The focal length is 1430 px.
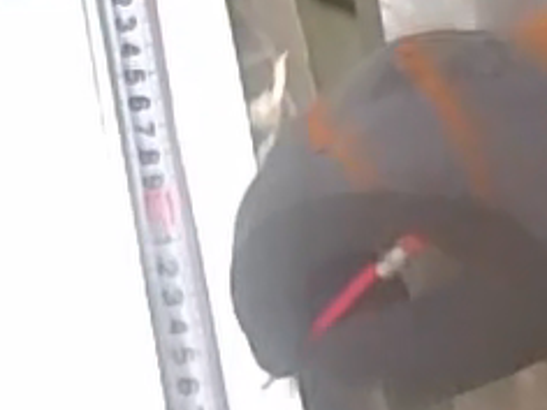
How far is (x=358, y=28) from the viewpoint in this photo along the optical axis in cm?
139.5

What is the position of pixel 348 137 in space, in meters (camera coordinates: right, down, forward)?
(0.021, -0.019, 0.401)

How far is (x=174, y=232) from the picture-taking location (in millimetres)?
490

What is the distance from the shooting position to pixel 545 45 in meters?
0.433

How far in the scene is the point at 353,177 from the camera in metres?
0.388

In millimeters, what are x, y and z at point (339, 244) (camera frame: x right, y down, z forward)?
(18, 11, 396)

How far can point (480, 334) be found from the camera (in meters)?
0.411

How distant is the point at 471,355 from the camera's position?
412 millimetres

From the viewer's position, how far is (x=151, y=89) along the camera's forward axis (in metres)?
0.502

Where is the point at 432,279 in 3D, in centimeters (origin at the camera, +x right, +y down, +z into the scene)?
(4.4, 2.1, 41.2)

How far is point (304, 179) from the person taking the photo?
0.393 metres

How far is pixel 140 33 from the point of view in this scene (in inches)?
19.90
